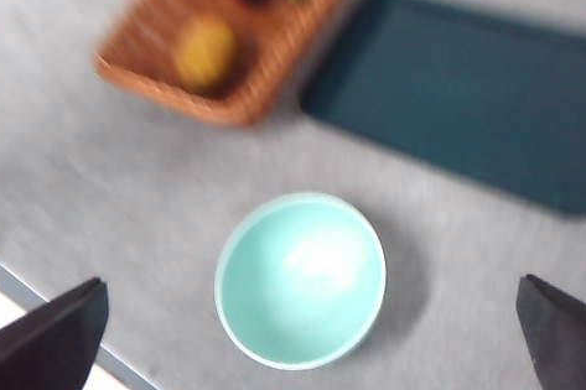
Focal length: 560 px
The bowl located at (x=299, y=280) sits 12.2 inches from the gripper's fingertips.
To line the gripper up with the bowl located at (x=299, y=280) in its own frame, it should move 0.4 inches to the left and 6.6 inches down.
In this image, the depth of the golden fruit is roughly 20.0 inches.
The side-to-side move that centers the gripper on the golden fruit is 3.7 inches to the left.
